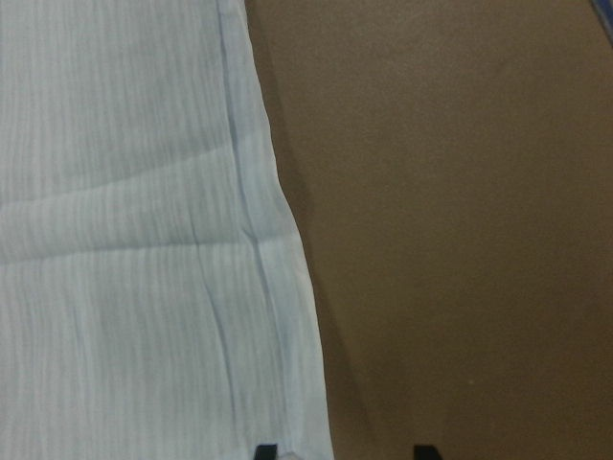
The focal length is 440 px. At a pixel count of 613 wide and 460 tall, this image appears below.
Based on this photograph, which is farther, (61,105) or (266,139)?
(61,105)

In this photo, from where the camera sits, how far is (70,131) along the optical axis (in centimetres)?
20.9

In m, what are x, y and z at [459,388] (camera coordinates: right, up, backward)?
(0.054, -0.057, -0.158)

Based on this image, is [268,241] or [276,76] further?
[276,76]

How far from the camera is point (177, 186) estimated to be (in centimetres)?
19.2

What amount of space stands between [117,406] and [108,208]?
8.3cm

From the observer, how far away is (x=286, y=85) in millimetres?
197

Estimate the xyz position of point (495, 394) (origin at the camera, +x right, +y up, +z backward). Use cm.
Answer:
(6.6, -5.8, -15.5)

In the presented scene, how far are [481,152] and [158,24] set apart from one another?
0.531 feet

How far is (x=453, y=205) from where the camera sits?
0.17 meters

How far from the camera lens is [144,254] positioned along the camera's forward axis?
0.616 feet

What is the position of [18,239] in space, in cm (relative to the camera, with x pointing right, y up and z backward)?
(-13.0, -0.5, -19.9)

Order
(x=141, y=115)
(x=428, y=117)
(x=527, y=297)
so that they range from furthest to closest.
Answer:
(x=141, y=115), (x=428, y=117), (x=527, y=297)

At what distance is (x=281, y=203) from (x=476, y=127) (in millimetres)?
84

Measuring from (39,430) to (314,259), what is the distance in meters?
0.13

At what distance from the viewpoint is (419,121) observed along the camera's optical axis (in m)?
0.18

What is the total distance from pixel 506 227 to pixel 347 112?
79 mm

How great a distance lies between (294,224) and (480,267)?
73 millimetres

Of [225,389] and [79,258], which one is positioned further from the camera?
[79,258]

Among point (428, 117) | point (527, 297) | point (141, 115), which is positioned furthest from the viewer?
point (141, 115)

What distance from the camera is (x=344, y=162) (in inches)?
7.26

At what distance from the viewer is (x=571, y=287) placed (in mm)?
159

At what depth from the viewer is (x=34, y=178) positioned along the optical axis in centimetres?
20.5
